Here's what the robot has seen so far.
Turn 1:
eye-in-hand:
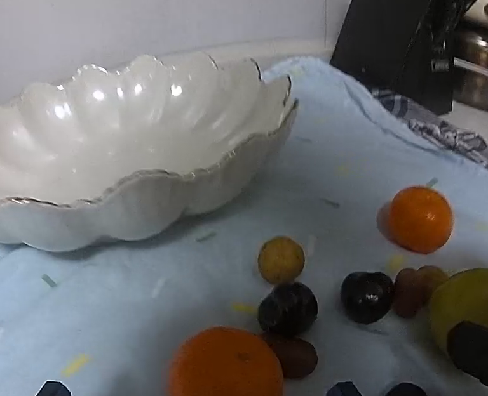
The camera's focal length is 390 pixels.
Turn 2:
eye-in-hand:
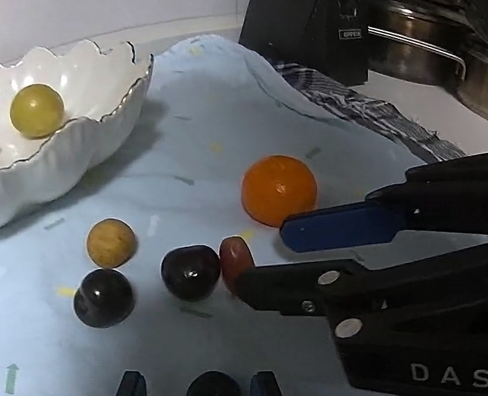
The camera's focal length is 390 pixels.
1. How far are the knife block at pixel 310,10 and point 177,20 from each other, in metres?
0.183 m
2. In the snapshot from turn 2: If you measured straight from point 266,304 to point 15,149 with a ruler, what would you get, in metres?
0.271 m
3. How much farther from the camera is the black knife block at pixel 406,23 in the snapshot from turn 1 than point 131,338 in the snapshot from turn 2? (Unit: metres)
0.240 m
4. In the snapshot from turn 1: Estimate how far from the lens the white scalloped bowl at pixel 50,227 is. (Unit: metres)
0.176 m
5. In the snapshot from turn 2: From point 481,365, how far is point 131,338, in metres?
0.143 m
